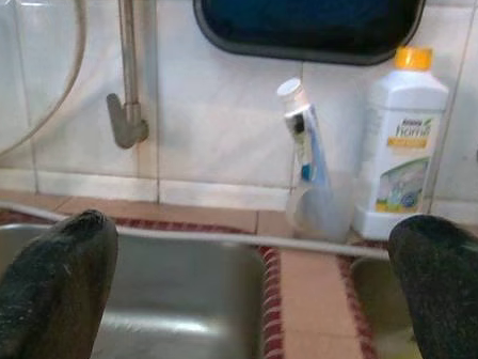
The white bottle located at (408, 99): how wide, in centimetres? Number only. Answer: 7.8
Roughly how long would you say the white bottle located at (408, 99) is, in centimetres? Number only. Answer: 22.6
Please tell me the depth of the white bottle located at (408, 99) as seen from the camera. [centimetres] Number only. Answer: 47.2
